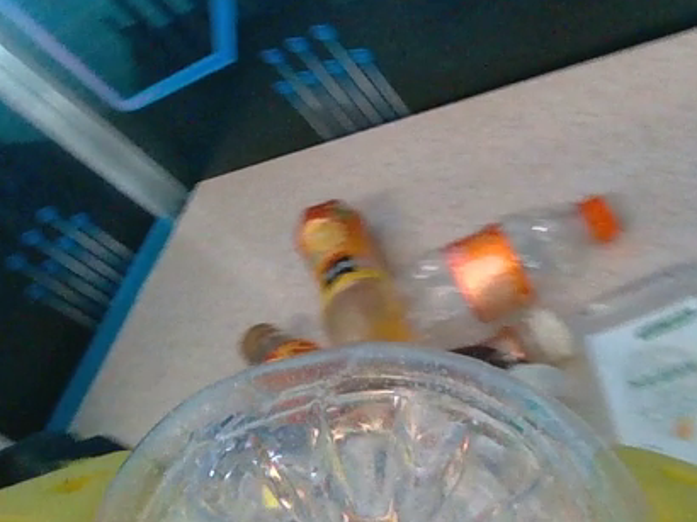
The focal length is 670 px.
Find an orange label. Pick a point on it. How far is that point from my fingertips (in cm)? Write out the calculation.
Where the fingertips would meet: at (372, 487), depth ≈ 9.3 cm
Orange label: at (490, 276), depth ≈ 43.8 cm
Ahead = object depth - fingertip depth = 43.8 - 9.3 = 34.5 cm
Right of the fingertips ≈ 8.2 cm
Down from the fingertips ≈ -1.1 cm
Straight-line distance = √(ahead² + right² + down²) = √(34.5² + 8.2² + (-1.1)²) = 35.5 cm
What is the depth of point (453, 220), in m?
0.565
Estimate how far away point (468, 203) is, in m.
0.566
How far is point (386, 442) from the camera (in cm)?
7.4
